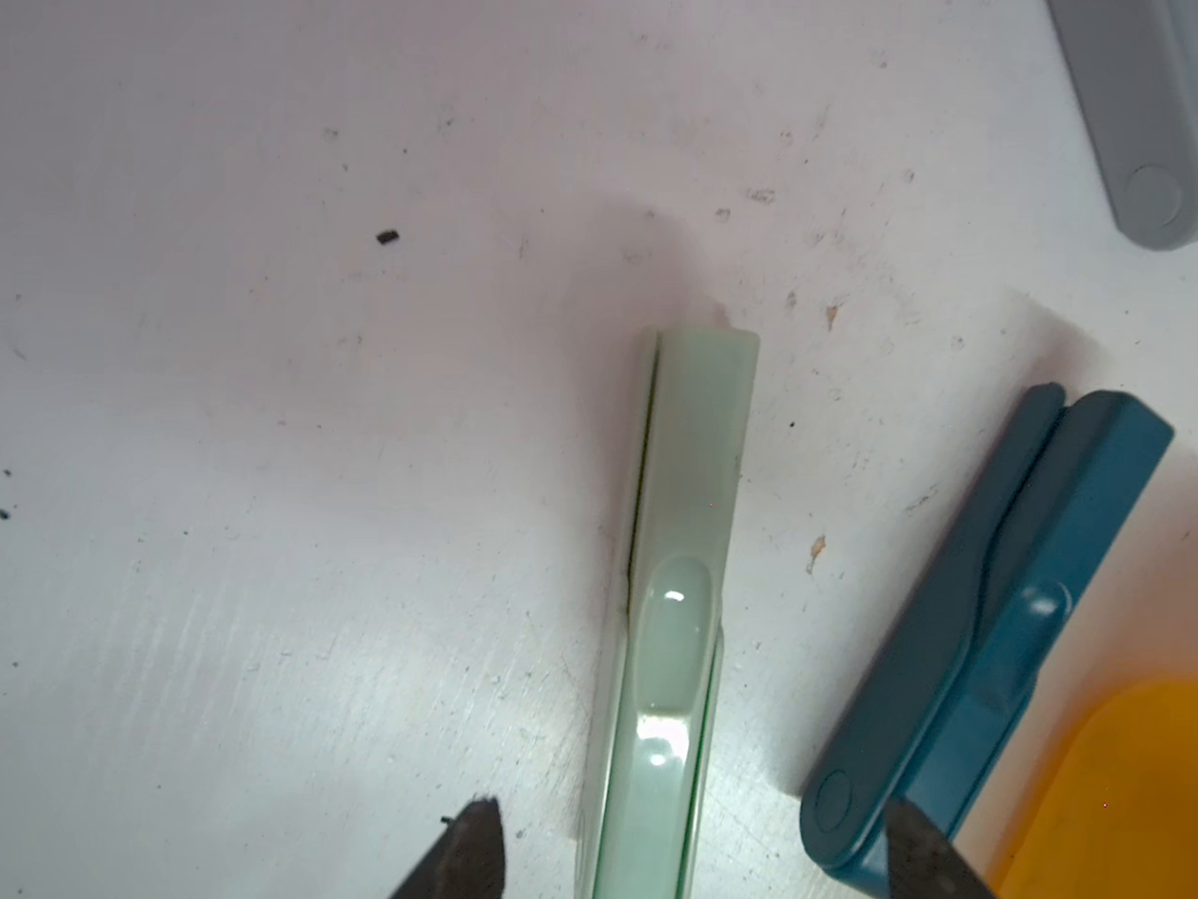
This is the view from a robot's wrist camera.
What's the camera depth reading for the pale green pruning pliers located at column 674, row 629?
roughly 15.3 centimeters

Along its longest axis, how long is the teal pliers located at column 985, row 629?
roughly 13.8 centimeters

